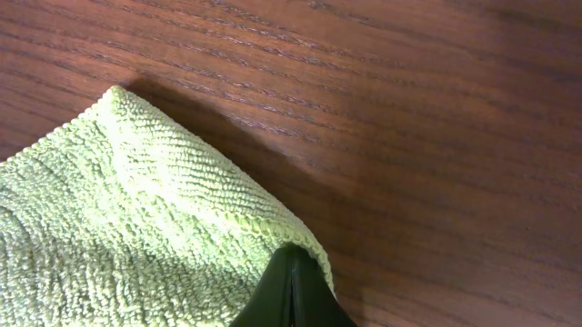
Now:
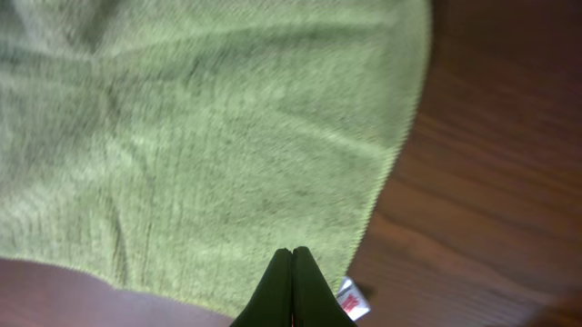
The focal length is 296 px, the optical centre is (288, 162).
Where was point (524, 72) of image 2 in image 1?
out of view
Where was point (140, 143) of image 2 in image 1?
out of view
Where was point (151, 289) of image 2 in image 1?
out of view
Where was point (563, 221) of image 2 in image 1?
out of view
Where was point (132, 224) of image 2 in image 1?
out of view
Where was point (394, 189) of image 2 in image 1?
out of view
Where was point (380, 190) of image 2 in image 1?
out of view
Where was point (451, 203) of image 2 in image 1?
out of view
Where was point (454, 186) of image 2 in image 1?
out of view
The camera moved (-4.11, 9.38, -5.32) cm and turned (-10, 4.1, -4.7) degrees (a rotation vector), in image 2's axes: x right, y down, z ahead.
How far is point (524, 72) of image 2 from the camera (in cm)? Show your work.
In image 1: out of view, so can't triangulate
Estimated depth ≈ 15.6 cm
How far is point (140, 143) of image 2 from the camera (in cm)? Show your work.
In image 1: out of view, so can't triangulate
Estimated depth ≈ 18.6 cm
